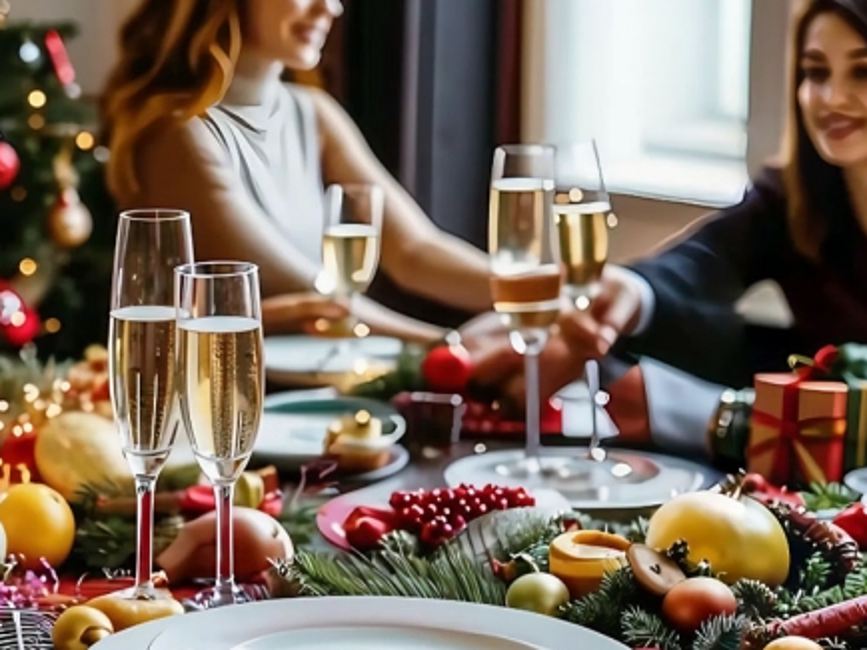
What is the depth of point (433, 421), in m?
1.781
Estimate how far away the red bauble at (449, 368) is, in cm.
192.2
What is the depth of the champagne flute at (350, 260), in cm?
198.8
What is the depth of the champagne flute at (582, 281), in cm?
176.4
